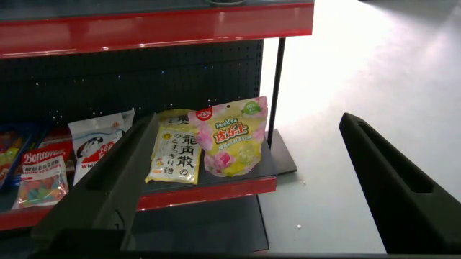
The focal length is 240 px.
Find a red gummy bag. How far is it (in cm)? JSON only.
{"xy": [44, 187], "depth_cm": 57.8}
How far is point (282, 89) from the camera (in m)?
1.538
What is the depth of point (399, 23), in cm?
202.6
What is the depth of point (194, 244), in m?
0.876
